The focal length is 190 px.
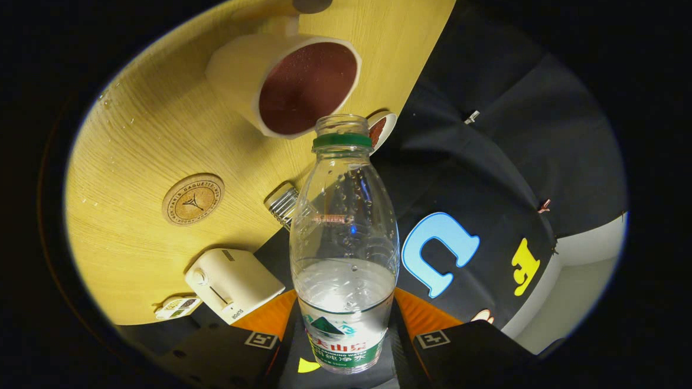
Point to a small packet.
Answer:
(177, 307)

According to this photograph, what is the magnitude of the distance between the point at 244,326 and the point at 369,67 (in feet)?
1.546

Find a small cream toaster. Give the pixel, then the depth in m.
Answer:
(234,284), 0.259 m

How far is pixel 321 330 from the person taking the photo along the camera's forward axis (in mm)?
87

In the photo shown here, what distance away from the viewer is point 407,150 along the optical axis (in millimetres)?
762

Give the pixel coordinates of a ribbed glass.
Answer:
(283, 204)

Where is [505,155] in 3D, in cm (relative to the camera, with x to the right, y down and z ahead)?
(79.8, -24.7, 71.2)

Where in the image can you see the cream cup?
(287, 82)

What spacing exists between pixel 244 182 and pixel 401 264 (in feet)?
1.827

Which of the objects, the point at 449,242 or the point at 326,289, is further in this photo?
the point at 449,242

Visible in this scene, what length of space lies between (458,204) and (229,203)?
0.773 m

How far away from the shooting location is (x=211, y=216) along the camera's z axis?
0.281m

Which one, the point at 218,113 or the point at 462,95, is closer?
the point at 218,113

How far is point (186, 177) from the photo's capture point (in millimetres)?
193

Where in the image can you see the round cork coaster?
(193, 198)

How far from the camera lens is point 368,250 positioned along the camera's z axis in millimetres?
90

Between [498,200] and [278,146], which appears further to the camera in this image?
[498,200]

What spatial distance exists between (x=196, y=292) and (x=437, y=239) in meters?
0.744

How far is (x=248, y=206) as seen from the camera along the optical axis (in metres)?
0.367

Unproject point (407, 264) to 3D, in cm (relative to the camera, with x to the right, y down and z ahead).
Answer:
(21.3, 27.4, 60.1)

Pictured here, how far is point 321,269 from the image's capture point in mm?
89

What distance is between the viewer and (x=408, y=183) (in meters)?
0.708

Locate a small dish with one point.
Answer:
(382, 128)
